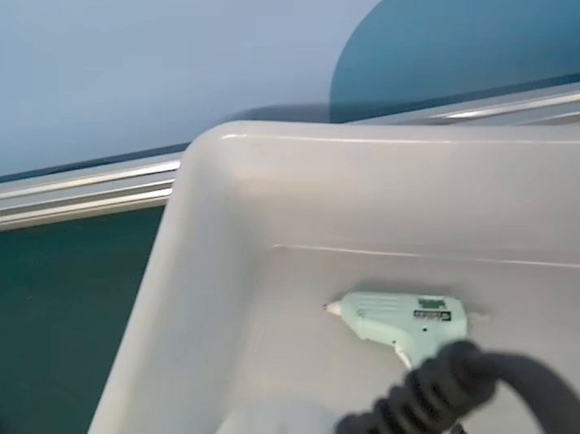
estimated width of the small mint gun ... 43 mm
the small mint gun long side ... 91 mm
